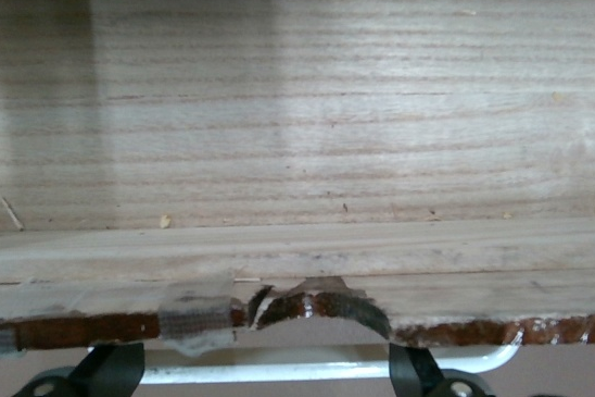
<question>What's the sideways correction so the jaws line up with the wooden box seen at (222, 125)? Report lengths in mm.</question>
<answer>Left: 23 millimetres.</answer>
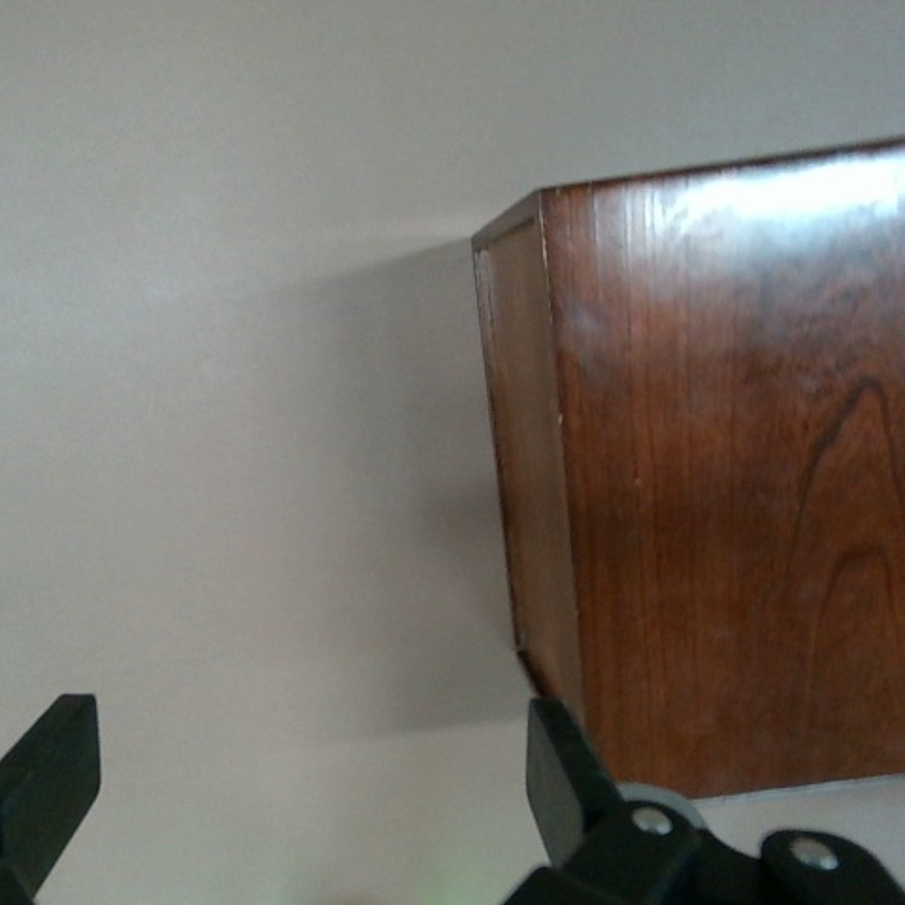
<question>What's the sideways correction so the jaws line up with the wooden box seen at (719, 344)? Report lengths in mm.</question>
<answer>Right: 191 millimetres.</answer>
